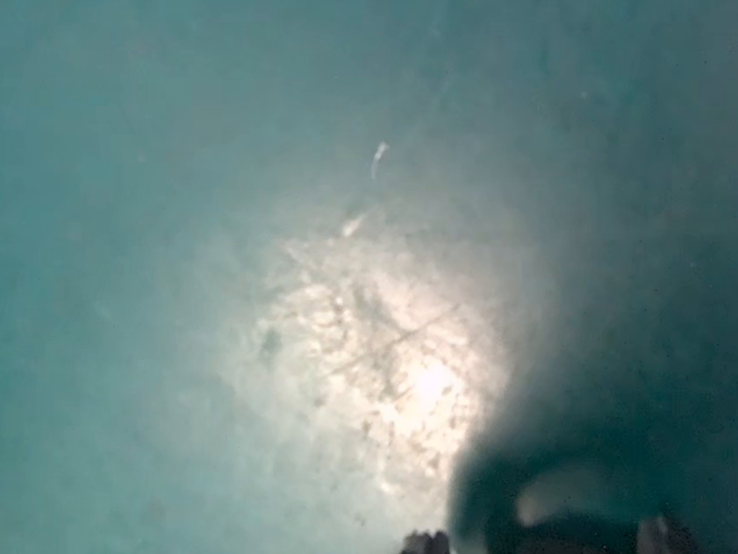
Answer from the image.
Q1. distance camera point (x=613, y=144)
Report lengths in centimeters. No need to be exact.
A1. Close to 8 cm.

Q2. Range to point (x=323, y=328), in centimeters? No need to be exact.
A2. Close to 10 cm.

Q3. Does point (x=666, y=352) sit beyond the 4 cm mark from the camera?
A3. Yes.

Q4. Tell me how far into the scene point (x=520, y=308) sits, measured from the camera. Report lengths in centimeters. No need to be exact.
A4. Estimated at 9 cm.

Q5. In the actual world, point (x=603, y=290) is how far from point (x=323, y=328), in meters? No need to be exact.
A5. 0.05 m

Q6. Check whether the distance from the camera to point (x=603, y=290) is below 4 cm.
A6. No.

